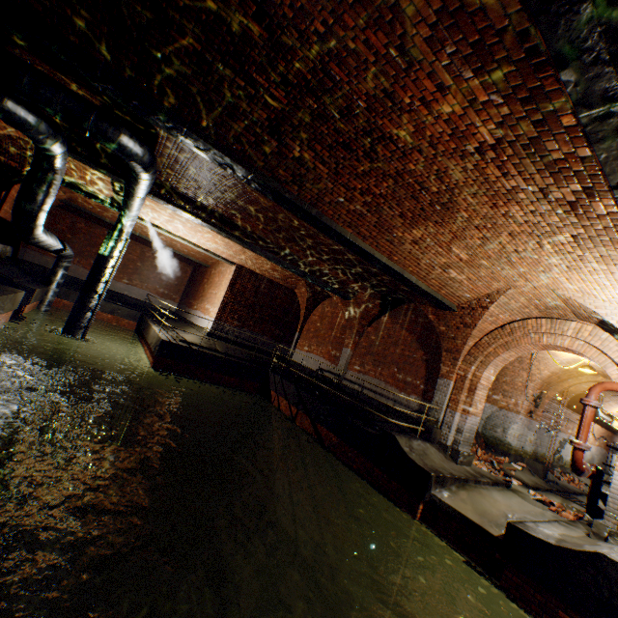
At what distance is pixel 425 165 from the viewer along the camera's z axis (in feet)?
15.0

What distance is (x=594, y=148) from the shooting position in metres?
2.86

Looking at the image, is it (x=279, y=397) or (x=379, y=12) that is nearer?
(x=379, y=12)

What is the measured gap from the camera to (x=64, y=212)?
777 inches

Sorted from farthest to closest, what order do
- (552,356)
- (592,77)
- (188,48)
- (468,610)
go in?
(552,356) > (468,610) > (188,48) > (592,77)

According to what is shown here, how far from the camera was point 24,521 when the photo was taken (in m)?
8.14

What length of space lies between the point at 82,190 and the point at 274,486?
13.7 metres

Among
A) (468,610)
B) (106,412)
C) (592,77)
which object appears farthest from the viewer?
(106,412)

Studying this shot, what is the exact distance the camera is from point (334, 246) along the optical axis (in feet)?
30.0

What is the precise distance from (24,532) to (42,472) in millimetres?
2539

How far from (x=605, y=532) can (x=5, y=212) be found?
73.3ft

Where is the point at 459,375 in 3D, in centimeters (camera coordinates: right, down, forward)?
(478, 210, 983)

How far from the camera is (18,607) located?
6.29 metres

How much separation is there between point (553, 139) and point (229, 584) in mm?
11583

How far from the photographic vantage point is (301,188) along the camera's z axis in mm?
6008

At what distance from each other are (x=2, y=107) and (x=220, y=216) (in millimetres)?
5070

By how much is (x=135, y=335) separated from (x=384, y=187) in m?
18.9

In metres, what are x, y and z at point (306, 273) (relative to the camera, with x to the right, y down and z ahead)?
(-0.10, -1.41, 12.38)

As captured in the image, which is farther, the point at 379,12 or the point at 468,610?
the point at 468,610

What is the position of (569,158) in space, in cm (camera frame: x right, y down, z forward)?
(278, -160, 330)

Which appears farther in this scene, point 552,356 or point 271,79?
point 552,356

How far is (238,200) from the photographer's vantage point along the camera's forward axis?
27.9 feet

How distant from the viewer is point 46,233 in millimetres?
9375
